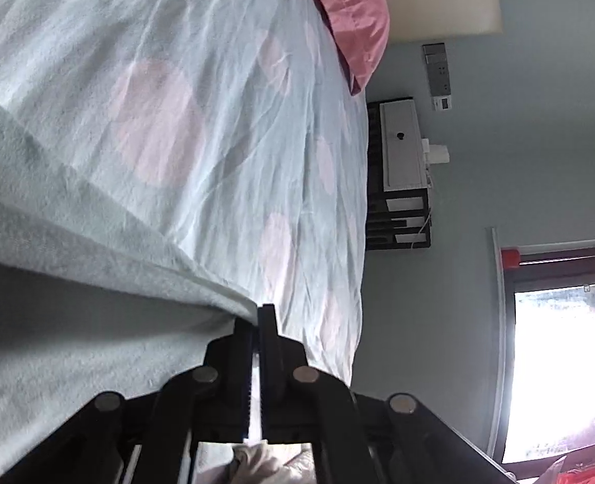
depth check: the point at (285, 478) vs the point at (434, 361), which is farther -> the point at (434, 361)
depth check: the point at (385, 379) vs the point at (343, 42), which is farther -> the point at (385, 379)
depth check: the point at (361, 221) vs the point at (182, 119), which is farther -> the point at (361, 221)
